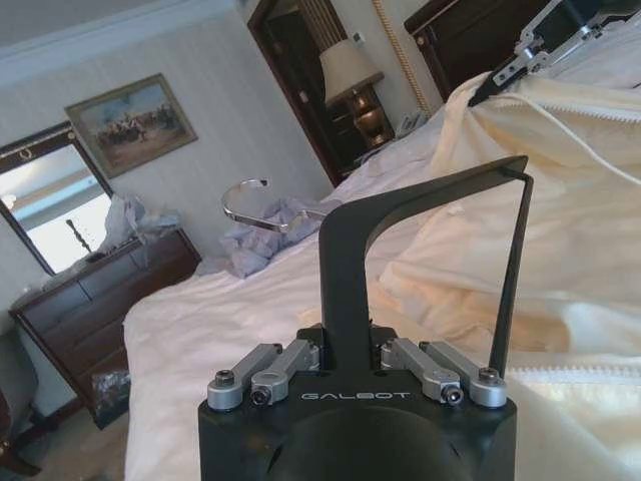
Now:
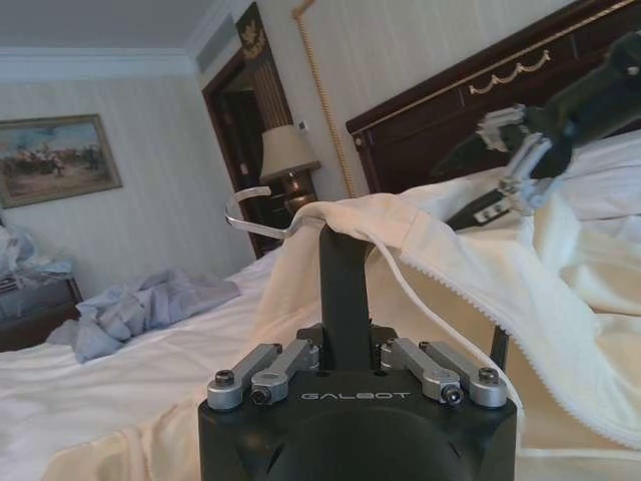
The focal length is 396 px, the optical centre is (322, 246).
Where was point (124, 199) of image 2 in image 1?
[203, 150]
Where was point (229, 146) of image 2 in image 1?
[285, 76]
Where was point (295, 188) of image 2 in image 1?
[362, 105]
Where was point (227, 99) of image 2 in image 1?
[273, 26]
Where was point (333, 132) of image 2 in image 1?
[391, 37]
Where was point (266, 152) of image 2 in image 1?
[327, 75]
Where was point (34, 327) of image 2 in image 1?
[163, 273]
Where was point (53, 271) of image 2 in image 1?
[164, 224]
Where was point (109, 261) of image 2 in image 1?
[203, 208]
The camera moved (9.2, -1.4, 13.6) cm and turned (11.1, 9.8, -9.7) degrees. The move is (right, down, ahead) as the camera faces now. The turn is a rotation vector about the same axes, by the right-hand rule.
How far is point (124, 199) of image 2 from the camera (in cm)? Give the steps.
Match in image 1: (203, 150)
Lens distortion: small
Corrected for the turn = (203, 150) rotated by (-11.1, -9.8, 9.7) degrees = (143, 200)
Parallax in x = 143 - 124 = 19 px
Pixels from centre = 143 - 322 = -179 px
Depth = (focal length * move right - pixels from centre * move ahead) / parallax = (396 * 9.2 - (-179) * 13.6) / 19 = (3643.2 - (-2434.4)) / 19 = 6077.6 / 19 = 319.9 cm
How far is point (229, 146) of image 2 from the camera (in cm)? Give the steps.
Match in image 1: (285, 76)
Lens distortion: small
Corrected for the turn = (285, 76) rotated by (-11.1, -9.8, 9.7) degrees = (242, 149)
Parallax in x = 242 - 229 = 13 px
Pixels from centre = 242 - 322 = -80 px
Depth = (focal length * move right - pixels from centre * move ahead) / parallax = (396 * 9.2 - (-80) * 13.6) / 13 = (3643.2 - (-1088)) / 13 = 4731.2 / 13 = 363.9 cm
